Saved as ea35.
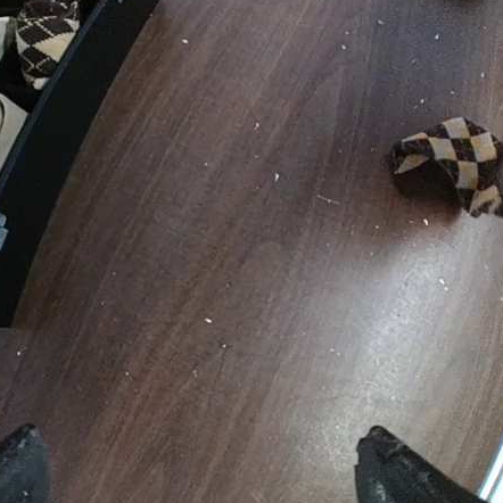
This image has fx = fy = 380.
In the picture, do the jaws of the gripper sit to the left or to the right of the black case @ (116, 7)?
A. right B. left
A.

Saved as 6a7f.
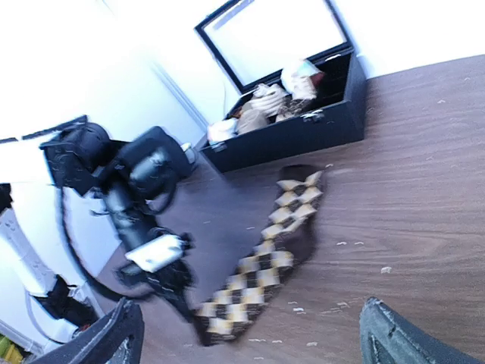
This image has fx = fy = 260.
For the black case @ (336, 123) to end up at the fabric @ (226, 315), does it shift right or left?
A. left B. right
A.

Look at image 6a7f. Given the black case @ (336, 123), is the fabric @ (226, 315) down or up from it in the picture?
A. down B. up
A.

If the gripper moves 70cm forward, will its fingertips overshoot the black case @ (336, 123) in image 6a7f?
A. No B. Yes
B.

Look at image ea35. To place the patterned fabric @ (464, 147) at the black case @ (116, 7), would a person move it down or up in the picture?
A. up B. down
A.

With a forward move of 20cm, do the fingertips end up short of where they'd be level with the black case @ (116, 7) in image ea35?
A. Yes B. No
A.

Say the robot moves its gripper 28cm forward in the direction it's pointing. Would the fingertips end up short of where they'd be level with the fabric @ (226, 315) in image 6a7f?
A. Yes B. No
B.

